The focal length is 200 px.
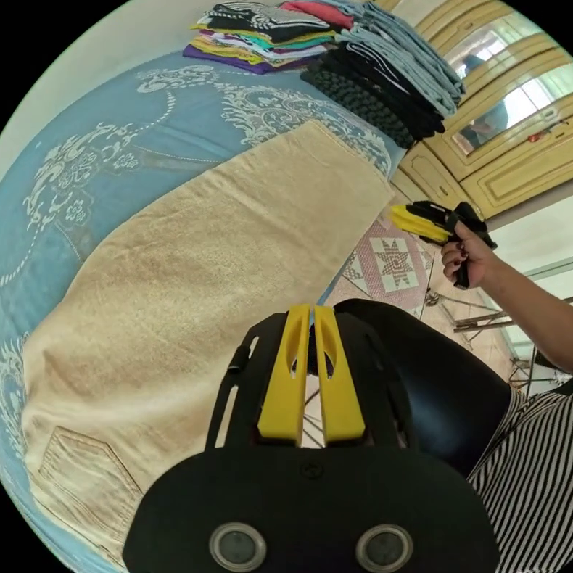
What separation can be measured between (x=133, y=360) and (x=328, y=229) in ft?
1.26

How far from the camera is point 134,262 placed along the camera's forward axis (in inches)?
10.14

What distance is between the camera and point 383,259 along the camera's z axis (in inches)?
52.41

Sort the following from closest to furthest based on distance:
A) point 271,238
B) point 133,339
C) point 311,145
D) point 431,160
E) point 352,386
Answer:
point 352,386 → point 133,339 → point 271,238 → point 311,145 → point 431,160

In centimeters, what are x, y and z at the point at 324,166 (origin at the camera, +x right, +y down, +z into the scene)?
(8.1, -28.5, 43.5)

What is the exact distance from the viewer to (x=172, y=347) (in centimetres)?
24.2

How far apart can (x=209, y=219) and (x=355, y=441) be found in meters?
0.32

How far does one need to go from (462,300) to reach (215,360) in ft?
7.71

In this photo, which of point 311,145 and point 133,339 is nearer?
point 133,339

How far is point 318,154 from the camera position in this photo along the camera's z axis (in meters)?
0.45

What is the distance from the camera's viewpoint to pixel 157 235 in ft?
0.89

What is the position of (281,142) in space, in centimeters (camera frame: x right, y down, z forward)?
(-2.1, -34.3, 42.6)

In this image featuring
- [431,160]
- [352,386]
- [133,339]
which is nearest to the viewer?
[352,386]

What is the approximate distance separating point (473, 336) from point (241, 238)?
228.6 centimetres

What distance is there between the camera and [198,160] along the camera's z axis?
35.7cm

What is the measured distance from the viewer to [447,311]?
1435 millimetres

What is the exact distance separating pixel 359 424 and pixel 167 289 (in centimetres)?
28.6

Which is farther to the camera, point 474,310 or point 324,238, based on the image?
point 474,310

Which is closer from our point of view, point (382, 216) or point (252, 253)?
point (252, 253)

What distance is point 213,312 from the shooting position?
0.27 m

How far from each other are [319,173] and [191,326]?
39.7 cm

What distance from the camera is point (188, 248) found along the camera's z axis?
0.924 feet

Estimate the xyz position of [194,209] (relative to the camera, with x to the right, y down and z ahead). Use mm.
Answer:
(-142, -120, 292)
